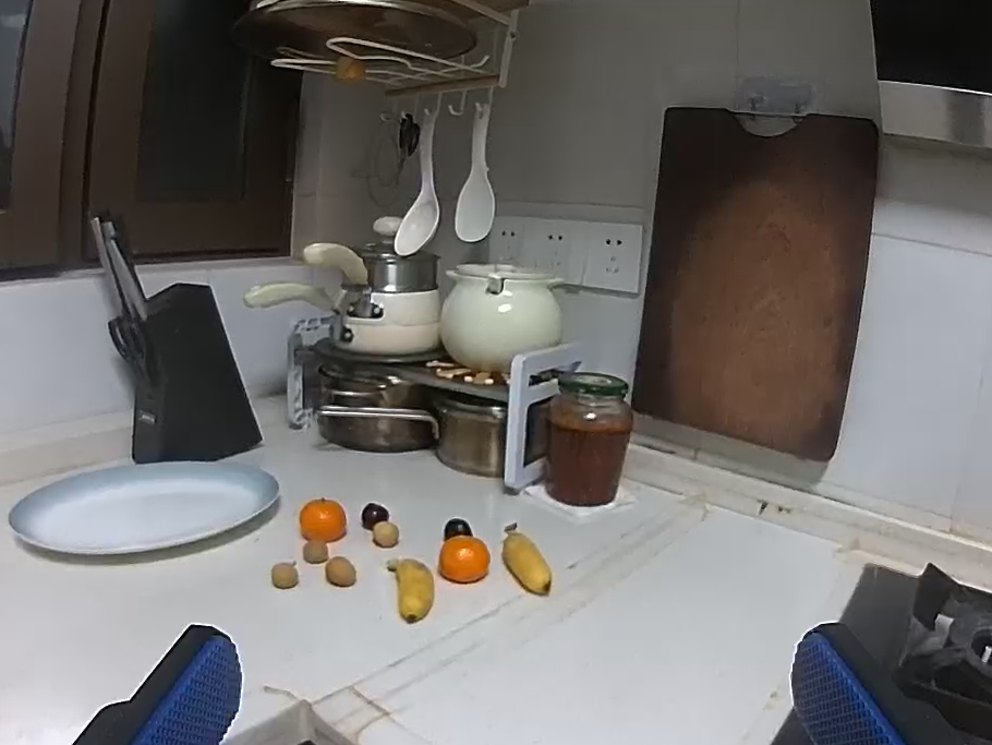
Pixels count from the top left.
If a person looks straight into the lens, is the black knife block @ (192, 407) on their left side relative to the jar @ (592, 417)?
No.
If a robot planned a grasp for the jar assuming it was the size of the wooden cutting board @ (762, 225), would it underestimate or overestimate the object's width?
Overestimate.
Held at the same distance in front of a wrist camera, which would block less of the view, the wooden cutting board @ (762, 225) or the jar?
The jar.
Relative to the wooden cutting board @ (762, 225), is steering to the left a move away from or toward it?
Away from.
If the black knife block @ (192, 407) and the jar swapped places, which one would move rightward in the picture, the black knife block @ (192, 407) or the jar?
The black knife block.
